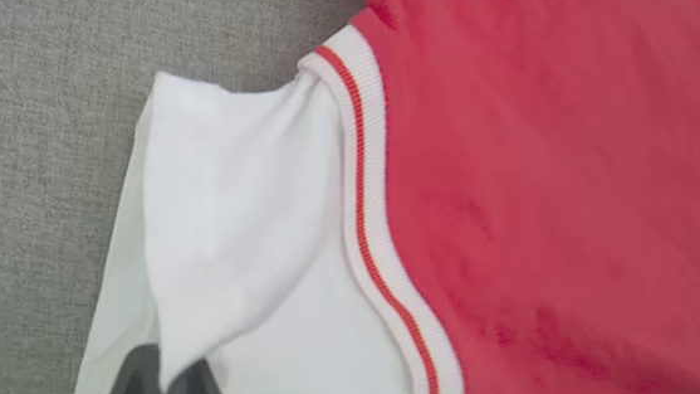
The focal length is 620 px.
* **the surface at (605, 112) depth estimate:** 26.0 cm
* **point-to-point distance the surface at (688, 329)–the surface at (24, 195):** 22.5 cm
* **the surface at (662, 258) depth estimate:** 25.3 cm
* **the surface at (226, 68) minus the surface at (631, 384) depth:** -3.5 cm
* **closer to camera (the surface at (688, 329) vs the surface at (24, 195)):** the surface at (24, 195)
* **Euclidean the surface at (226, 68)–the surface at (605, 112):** 14.5 cm
